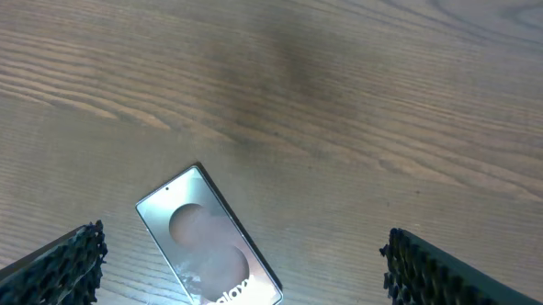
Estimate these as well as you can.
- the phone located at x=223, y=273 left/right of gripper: left
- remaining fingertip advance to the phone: 14.0 centimetres
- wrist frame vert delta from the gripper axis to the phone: 18.0 centimetres down
